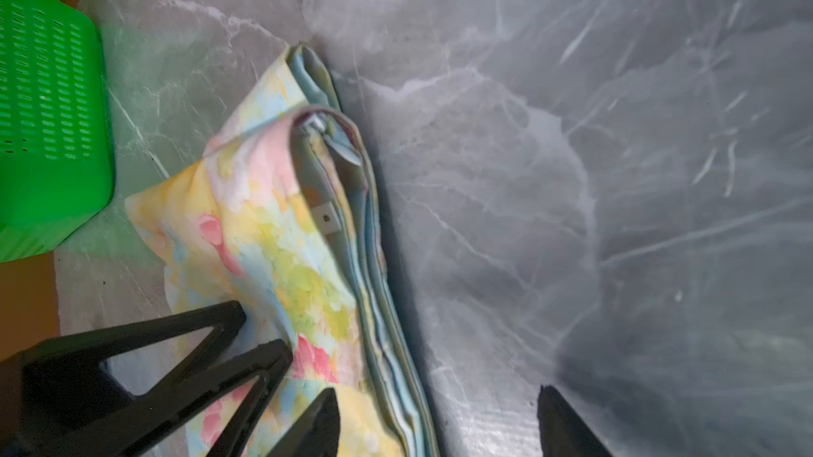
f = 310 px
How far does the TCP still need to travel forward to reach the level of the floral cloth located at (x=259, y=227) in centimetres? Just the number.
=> 6.0
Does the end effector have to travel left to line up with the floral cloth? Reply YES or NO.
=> YES.
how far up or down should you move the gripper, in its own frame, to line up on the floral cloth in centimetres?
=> 2.6 up
